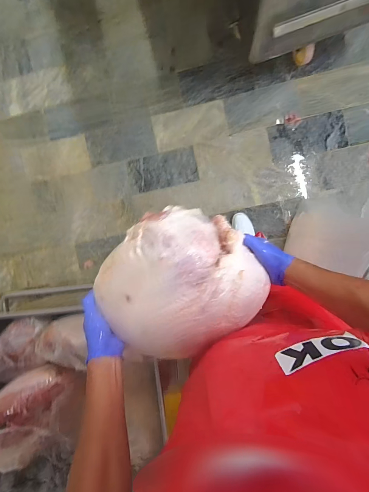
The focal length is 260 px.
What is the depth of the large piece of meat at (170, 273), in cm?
47.5
